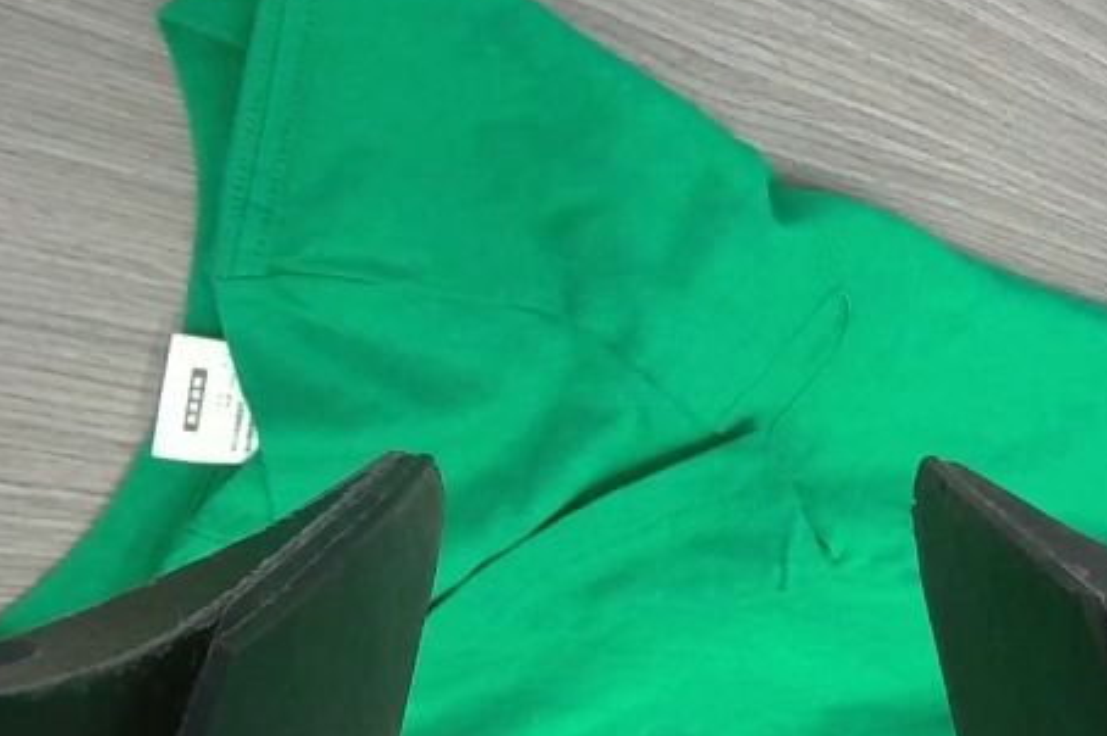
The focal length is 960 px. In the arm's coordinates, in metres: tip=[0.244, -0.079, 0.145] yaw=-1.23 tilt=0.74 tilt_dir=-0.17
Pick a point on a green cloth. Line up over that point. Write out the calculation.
Green cloth: at (486, 254)
Where the gripper would land: (500, 329)
Error right in the picture: about -0.004 m
Error up in the picture: about 0.019 m
Picture right, in the arm's axes = (cos(yaw), sin(yaw)) = (cos(-1.23), sin(-1.23)) = (0.334, -0.942)
Picture up, in the arm's axes = (-sin(yaw), cos(yaw)) = (0.942, 0.334)
Move = error right * picture right + error up * picture up = -0.004 * (0.334, -0.942) + 0.019 * (0.942, 0.334) = (0.017, 0.010) m
Target = tip + move = (0.244, -0.079) + (0.017, 0.010) = (0.261, -0.069) m
Length of the move = sqrt(0.017^2 + 0.010^2) = 0.01972 m
Lined up already (within 0.02 m)? 0.01972 < 0.02, so yes
